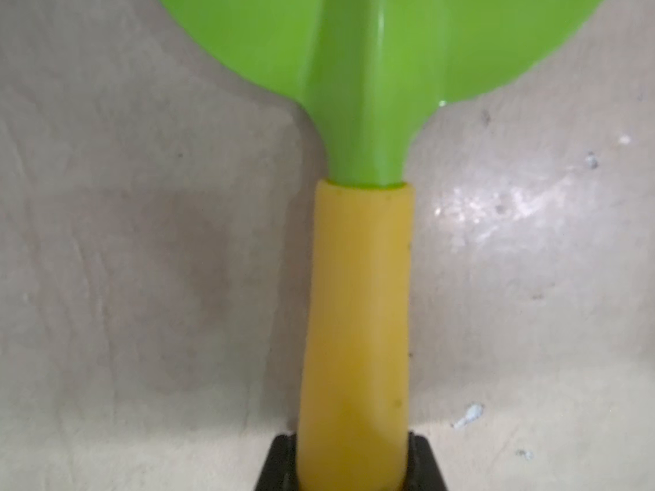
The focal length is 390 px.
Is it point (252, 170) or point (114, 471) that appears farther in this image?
point (114, 471)

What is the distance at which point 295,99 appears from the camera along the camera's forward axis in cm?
6.7

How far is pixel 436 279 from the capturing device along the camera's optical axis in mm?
83

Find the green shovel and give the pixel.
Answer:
[359,259]

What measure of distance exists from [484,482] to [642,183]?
0.287ft

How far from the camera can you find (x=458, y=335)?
89mm

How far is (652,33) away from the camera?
61 millimetres

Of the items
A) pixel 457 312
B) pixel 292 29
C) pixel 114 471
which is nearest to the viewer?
pixel 292 29

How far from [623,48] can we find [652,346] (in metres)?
0.067

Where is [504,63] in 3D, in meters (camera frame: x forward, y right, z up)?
(0.060, 0.028, 0.027)

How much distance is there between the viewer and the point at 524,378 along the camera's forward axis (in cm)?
9.5

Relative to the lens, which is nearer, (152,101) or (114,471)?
(152,101)

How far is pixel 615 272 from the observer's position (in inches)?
3.20

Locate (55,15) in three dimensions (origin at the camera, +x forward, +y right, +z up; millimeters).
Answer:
(63, -42, 34)

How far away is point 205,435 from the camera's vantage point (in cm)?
10.4

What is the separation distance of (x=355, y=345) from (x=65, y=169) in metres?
0.060

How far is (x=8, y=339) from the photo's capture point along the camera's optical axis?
0.298 feet

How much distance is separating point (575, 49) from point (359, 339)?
0.194 feet
